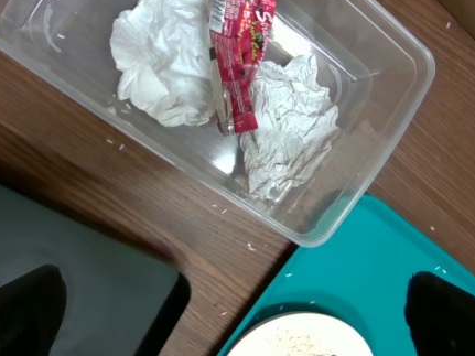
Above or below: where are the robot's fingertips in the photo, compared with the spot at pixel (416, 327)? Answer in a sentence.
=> In the photo, the robot's fingertips are above the spot at pixel (416, 327).
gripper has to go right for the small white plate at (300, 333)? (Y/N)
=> Y
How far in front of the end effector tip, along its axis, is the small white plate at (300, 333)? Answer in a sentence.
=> Measured along the approach axis, the fingertips are short of the small white plate at (300, 333) by 0.20 metres.
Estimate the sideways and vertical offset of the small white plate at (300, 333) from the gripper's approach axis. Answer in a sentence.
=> The in-plane displacement from the gripper axis to the small white plate at (300, 333) amounts to 0.07 metres to the right and 0.27 metres down.
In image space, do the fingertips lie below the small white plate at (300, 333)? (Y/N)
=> N.
